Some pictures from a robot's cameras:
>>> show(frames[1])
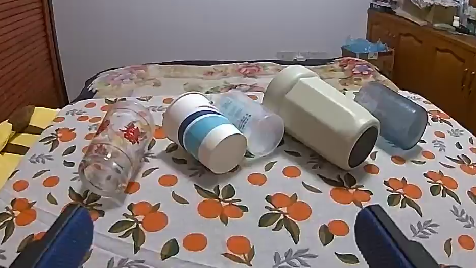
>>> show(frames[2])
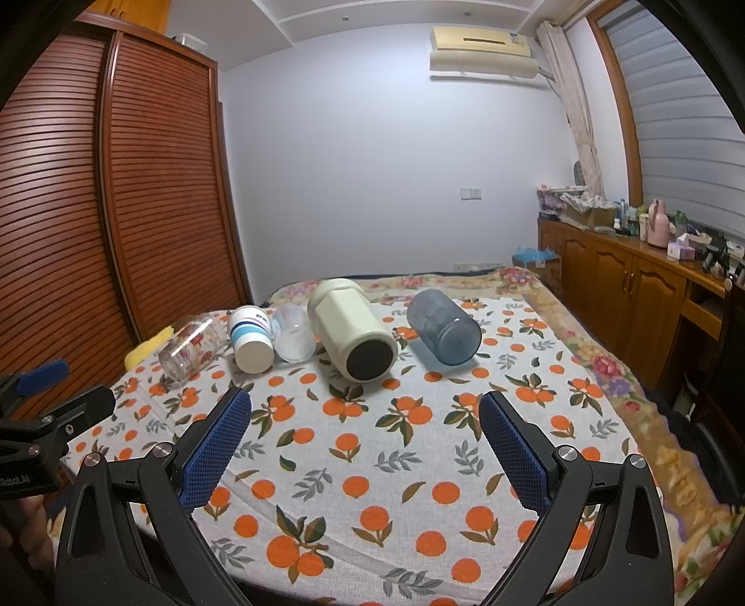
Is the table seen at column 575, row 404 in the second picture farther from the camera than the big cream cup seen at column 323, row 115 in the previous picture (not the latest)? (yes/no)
no
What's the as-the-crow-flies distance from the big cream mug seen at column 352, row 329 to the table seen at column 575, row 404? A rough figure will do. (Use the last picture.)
25 centimeters
